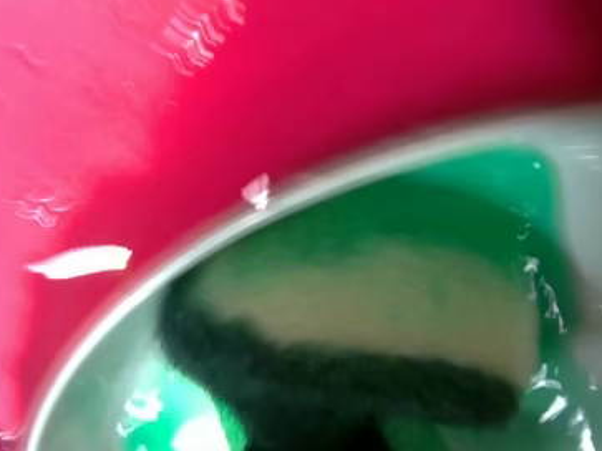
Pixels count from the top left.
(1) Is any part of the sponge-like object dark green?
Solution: Yes, part of it is dark green.
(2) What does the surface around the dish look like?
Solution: It is a shiny red or pinkish-red surface.
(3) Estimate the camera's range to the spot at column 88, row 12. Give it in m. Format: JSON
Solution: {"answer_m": 0.070}
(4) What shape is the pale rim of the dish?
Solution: Curved, like part of a circle
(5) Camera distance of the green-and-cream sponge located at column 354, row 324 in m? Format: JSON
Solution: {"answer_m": 0.078}
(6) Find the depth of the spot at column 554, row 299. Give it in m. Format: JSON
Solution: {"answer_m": 0.085}
